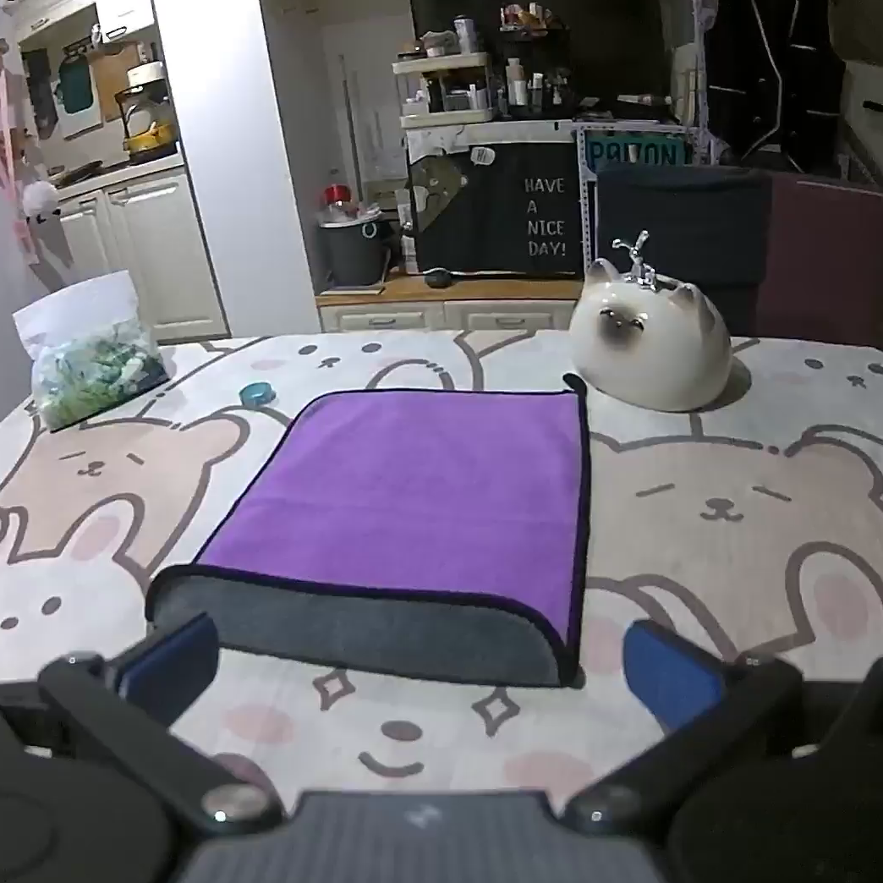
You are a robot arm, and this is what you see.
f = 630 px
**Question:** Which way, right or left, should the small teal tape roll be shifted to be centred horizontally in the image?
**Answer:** right

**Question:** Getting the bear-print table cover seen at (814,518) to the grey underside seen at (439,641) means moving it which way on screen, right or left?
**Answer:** left

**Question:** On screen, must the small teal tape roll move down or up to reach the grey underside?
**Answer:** down

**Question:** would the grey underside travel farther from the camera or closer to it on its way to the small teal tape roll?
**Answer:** farther

